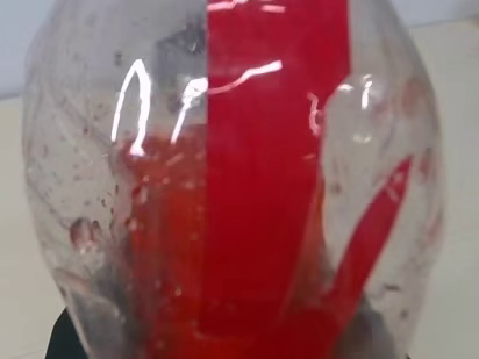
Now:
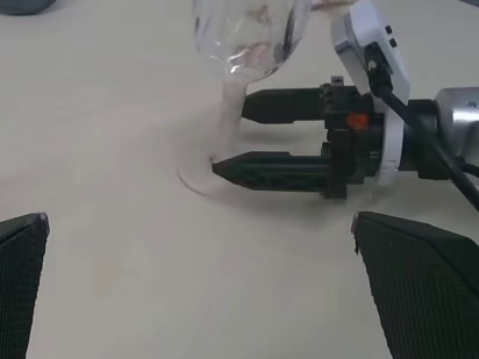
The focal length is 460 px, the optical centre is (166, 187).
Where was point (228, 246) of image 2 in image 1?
out of view
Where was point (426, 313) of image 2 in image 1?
on the gripper
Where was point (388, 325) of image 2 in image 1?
on the gripper
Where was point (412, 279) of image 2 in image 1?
on the gripper
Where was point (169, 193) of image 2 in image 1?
out of view
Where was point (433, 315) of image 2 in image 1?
on the gripper
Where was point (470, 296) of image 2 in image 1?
on the gripper
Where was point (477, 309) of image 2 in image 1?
on the gripper
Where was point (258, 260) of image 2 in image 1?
out of view
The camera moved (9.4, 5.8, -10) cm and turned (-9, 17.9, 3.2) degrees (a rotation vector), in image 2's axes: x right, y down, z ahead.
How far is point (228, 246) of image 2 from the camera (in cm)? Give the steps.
In image 1: out of view, so can't triangulate
Depth by eye ~ 29.8 cm
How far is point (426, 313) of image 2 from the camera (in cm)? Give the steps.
In image 1: it moves with the camera, so can't triangulate
Depth by eye ~ 7.7 cm
